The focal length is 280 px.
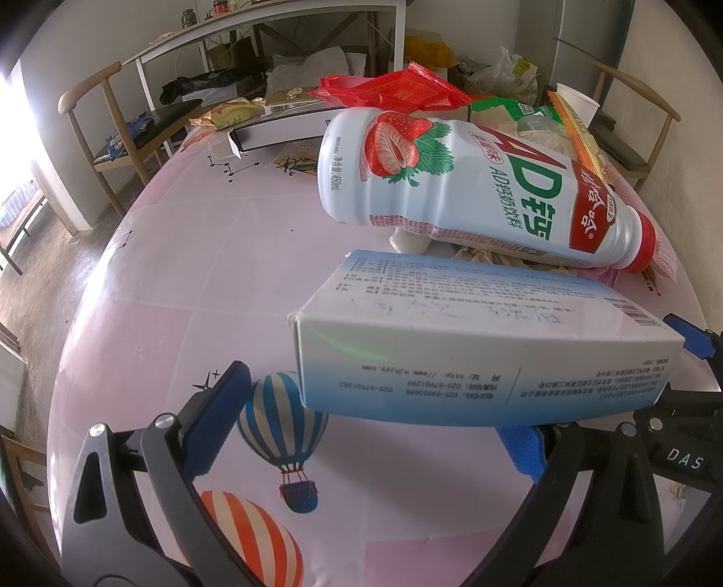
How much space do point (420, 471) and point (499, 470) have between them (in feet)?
0.12

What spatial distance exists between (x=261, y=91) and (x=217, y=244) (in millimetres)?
903

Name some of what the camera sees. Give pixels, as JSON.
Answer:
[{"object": "red wrapper", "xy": [398, 90]}, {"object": "white-and-blue carton box", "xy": [475, 343]}, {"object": "long black-and-white box", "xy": [280, 129]}, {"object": "white strawberry drink bottle", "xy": [475, 194]}]

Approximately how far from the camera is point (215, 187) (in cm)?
20.2

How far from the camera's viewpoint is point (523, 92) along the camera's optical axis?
3.797 feet

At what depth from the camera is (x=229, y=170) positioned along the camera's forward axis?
215mm

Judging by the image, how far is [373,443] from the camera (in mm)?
102

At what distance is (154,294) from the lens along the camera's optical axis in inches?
5.65

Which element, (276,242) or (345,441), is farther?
(276,242)

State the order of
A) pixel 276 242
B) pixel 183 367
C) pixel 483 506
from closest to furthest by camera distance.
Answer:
pixel 483 506, pixel 183 367, pixel 276 242

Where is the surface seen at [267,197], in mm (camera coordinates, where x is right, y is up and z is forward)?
(-69, 66, 189)

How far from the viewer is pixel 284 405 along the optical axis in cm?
11.0

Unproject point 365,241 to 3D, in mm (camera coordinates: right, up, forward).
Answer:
(2, 27, 161)

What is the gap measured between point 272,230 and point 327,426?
0.12m

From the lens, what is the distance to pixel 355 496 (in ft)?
0.29

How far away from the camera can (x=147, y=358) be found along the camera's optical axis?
4.73 inches

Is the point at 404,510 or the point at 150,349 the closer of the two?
the point at 404,510

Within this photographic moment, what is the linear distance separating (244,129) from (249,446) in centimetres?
21.1
